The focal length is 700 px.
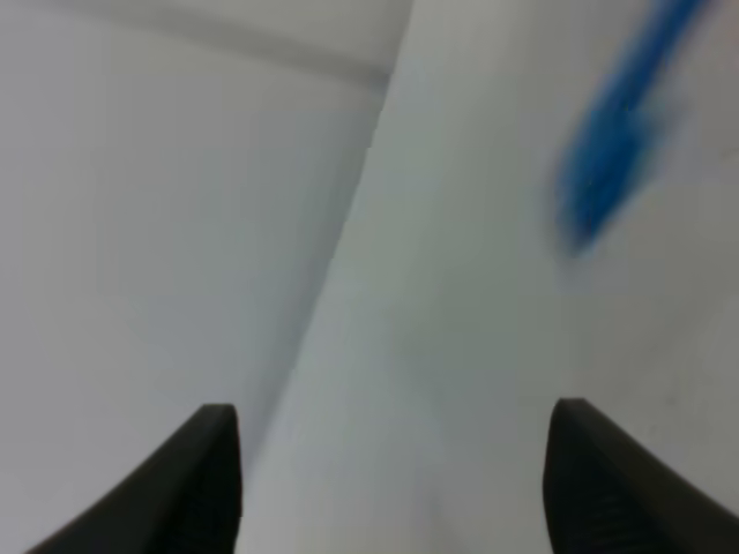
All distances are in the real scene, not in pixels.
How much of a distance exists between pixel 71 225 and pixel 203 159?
0.091 metres

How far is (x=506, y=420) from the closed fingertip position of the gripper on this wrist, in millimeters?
101

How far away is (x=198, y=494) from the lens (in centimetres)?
9.9

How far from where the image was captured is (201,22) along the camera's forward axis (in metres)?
0.419

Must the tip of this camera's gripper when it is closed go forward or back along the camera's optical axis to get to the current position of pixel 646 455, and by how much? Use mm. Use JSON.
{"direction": "back", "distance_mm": 24}

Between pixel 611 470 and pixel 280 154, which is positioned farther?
pixel 280 154

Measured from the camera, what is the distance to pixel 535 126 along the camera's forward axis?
23.0 cm

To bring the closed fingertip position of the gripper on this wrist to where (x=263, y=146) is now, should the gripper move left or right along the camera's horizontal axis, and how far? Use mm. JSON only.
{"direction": "left", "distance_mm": 75}

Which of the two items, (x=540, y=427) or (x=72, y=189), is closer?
(x=540, y=427)

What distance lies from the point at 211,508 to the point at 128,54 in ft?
1.228

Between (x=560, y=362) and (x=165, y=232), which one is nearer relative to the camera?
(x=560, y=362)

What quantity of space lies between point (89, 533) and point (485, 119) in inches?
8.47

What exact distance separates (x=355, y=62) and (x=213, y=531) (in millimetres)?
383

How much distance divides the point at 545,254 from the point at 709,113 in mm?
61

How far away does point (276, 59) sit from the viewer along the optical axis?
0.435m

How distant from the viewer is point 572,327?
198 millimetres

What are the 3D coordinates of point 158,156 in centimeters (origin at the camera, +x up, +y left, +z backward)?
(7.8, 13.5, -43.8)

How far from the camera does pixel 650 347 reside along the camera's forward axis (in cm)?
17.5

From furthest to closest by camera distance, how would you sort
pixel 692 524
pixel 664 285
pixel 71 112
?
pixel 71 112 > pixel 664 285 > pixel 692 524

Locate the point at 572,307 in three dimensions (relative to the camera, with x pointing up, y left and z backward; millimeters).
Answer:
(-7, -56, -199)

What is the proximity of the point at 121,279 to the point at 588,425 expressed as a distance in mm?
402

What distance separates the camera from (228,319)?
1.580ft

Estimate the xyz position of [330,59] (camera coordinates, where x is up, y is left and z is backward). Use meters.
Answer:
(0.139, 0.028, -0.441)

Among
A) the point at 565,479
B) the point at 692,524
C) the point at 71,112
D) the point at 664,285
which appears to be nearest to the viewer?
the point at 692,524

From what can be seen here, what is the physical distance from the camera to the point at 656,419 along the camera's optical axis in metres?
0.171

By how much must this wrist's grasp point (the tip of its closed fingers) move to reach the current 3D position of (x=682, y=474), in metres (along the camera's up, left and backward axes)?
(-0.014, -0.067, -0.037)

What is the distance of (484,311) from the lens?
0.242 metres
